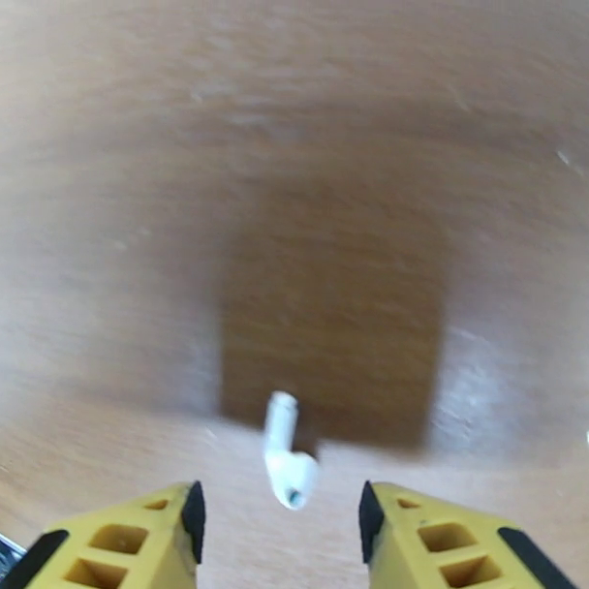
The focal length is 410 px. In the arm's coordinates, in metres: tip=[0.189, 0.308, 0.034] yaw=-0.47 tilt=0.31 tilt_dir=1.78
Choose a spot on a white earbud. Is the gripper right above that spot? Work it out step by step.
White earbud: at (291, 469)
Going straight down, the gripper lands at: (313, 447)
Offset right in the image ≈ -0.007 m
Offset up in the image ≈ -0.009 m
Image right, in the arm's axes = (cos(yaw), sin(yaw)) = (cos(-0.47), sin(-0.47)) = (0.892, -0.453)
Image up, in the arm's axes = (-sin(yaw), cos(yaw)) = (0.453, 0.892)
Move = offset right × image right + offset up × image up = -0.007 × (0.892, -0.453) + (-0.009) × (0.453, 0.892) = (-0.010, -0.005) m
Target = tip + move = (0.189, 0.308) + (-0.010, -0.005) = (0.179, 0.303) m
Distance to move = √((-0.010)² + (-0.005)²) = 0.011 m
Lined up (within 0.02 m)? 0.011 < 0.02, so yes
